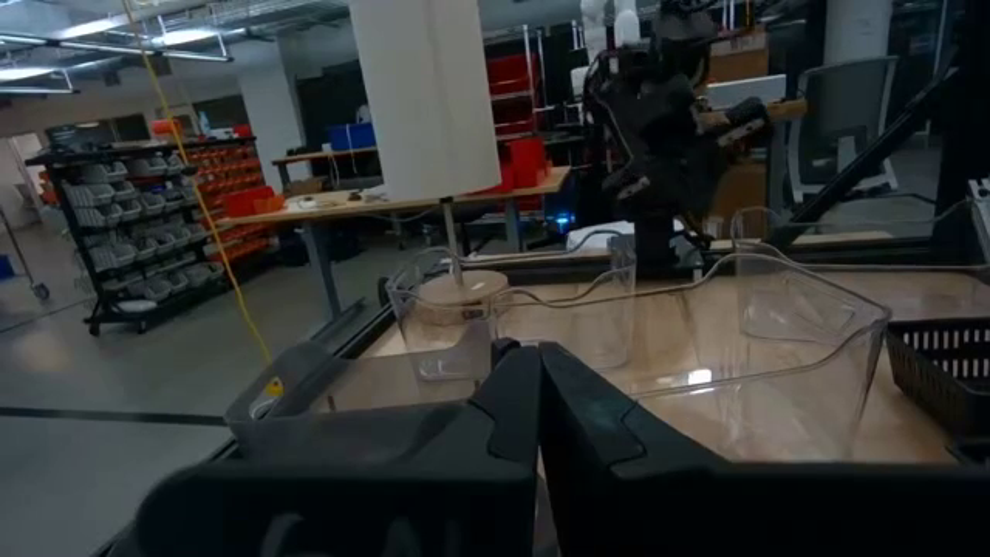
(1) To grab the basket at x=939, y=347, do I steer left or right? Answer in JSON.
Solution: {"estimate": "right"}
(2) How far must I push the gripper forward so the fingertips line up with the basket at x=939, y=347? Answer in cm. Answer in JSON.
Solution: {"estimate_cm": 25.6}
